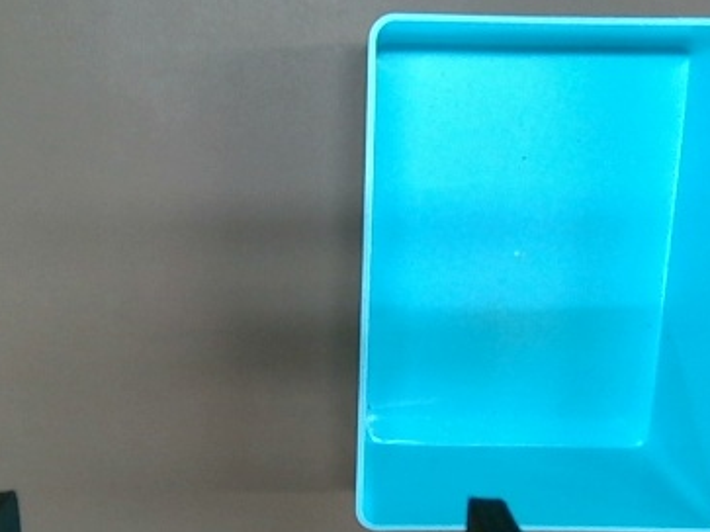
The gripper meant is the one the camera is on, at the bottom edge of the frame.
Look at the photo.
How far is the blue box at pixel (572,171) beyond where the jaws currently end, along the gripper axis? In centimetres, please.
37.9
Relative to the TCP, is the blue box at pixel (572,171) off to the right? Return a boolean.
True
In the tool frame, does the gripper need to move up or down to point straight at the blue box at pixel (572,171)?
up
